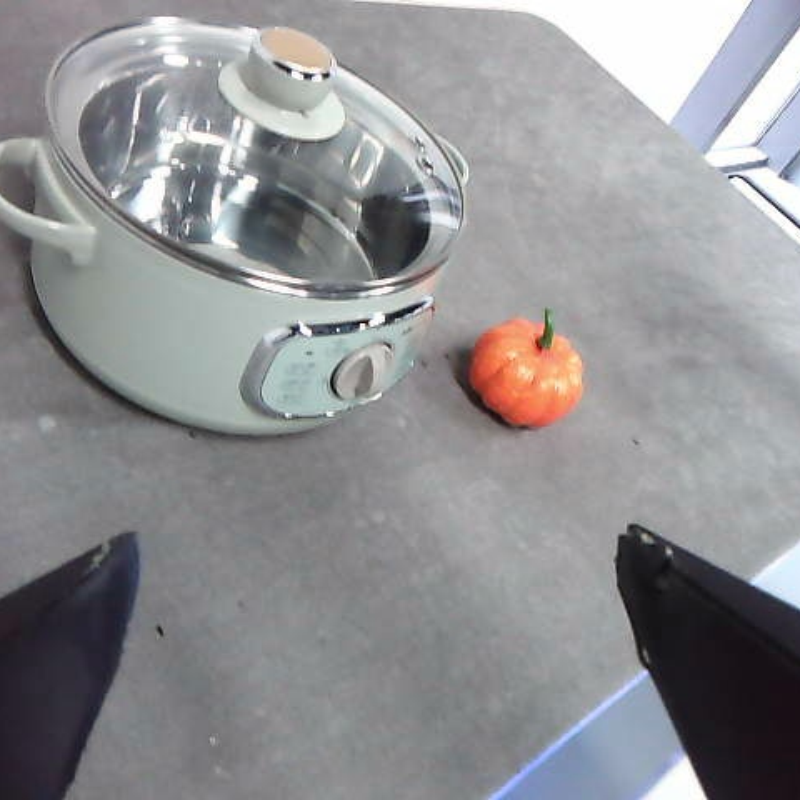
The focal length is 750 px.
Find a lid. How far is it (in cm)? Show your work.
Location: (289, 129)
Endpoints: (48, 83), (461, 220)
Apparent span = sqrt((461 - 48)**2 + (220 - 83)**2) = 435 px
True span ~ 23.8 cm
Depth = focal length * true span / apparent span = 750 * 23.8 / 435 = 41.0 cm
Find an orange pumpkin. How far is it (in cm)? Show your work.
Location: (525, 374)
Endpoints: (496, 326), (556, 418)
Apparent span = sqrt((556 - 496)**2 + (418 - 326)**2) = 110 px
True span ~ 8.0 cm
Depth = focal length * true span / apparent span = 750 * 8.0 / 110 = 54.5 cm
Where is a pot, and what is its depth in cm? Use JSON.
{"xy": [244, 224], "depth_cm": 53.1}
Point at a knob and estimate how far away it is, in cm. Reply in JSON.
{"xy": [359, 375], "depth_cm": 41.8}
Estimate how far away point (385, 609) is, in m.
0.43
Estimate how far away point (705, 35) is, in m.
1.48
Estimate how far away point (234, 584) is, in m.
0.41
